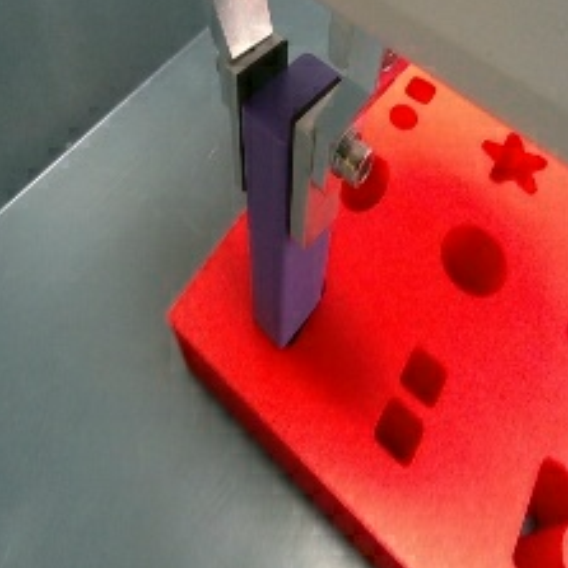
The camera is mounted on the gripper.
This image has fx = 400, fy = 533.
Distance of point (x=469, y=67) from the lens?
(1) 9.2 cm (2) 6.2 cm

(2)

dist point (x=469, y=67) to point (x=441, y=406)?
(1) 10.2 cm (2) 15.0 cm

(2)

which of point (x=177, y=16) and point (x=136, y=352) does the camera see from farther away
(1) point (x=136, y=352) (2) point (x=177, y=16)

(2)

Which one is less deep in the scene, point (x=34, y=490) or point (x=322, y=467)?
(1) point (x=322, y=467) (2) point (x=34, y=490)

(1)

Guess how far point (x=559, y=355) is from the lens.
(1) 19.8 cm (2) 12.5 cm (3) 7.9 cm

(1)

